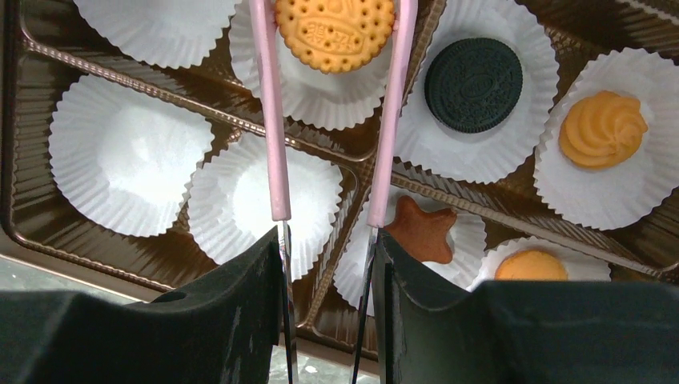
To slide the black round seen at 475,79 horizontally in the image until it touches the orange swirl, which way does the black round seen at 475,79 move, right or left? right
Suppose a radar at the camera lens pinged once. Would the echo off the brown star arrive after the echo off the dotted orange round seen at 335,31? yes
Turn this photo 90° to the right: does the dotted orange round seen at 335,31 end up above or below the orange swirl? above
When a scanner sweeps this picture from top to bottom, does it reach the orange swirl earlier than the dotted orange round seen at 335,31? no
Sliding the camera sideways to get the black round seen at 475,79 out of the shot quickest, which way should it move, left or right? left
